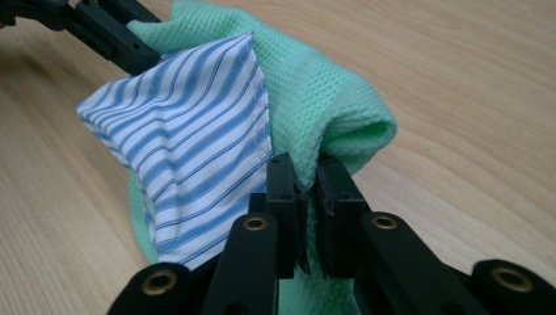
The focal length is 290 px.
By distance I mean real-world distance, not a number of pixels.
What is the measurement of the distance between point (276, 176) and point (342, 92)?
3.7cm

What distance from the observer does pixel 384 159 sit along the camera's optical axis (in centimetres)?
16.6

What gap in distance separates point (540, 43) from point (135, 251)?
30.4cm

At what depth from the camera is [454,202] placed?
0.497 feet

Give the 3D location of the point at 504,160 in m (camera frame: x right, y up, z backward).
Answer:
(0.130, -0.002, -0.162)

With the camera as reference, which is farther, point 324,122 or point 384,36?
point 384,36

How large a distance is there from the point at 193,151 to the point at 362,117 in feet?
0.223

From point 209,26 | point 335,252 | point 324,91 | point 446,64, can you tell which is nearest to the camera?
point 335,252

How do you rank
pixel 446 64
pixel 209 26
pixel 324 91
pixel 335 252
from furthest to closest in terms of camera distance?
pixel 446 64
pixel 209 26
pixel 324 91
pixel 335 252

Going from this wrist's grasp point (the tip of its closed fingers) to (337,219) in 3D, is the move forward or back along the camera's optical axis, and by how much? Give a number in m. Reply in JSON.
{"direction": "back", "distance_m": 0.039}

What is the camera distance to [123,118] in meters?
0.122

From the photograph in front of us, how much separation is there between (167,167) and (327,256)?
0.225 ft

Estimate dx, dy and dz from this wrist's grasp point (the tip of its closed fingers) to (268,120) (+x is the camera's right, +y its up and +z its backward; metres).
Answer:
(-0.013, 0.021, -0.001)

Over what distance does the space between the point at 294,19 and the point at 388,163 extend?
14.6cm

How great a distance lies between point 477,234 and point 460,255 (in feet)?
0.051

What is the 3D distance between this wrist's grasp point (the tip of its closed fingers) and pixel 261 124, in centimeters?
2.5

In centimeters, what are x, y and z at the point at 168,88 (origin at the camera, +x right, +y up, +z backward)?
(-4.9, 3.1, -12.7)

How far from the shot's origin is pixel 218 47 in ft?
0.392

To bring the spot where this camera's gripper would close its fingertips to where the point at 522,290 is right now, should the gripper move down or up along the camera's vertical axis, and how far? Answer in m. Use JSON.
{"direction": "down", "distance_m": 0.017}

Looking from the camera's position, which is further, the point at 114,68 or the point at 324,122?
the point at 114,68

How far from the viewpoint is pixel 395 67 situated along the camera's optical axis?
0.203 meters

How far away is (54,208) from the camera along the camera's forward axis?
159 millimetres

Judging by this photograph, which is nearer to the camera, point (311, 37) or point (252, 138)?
point (252, 138)

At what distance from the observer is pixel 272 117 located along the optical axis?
0.113 m

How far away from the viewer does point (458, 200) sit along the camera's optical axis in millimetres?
152

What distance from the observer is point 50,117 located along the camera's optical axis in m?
0.193

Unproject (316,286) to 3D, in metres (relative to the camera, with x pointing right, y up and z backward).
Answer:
(0.012, -0.038, -0.084)
